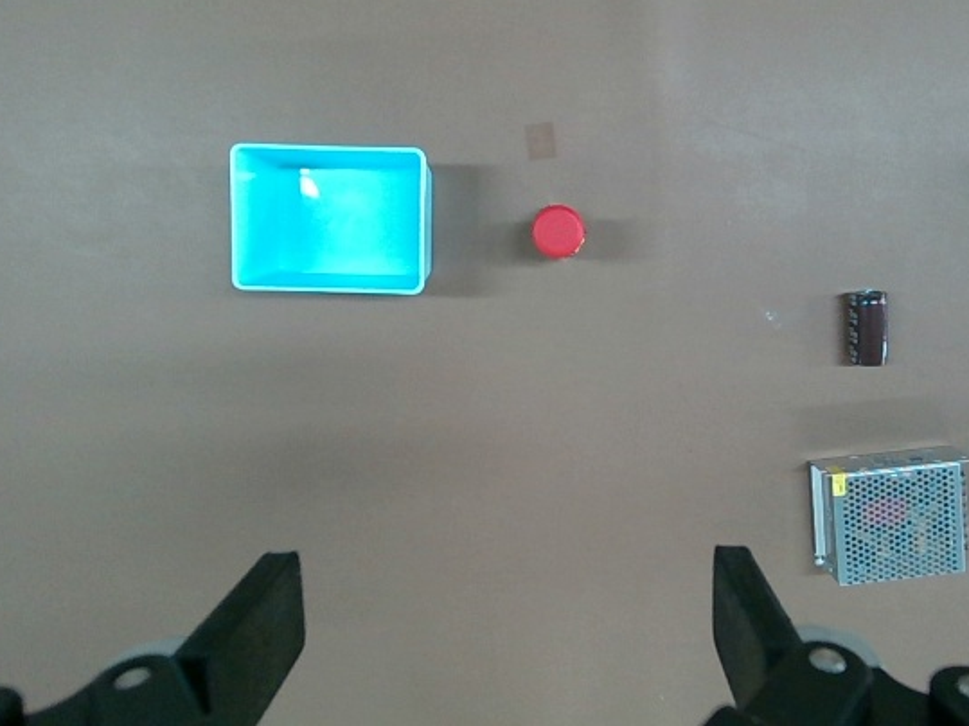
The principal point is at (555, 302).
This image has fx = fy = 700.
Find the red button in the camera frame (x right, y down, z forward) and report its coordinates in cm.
0.3, -5.1, 51.3

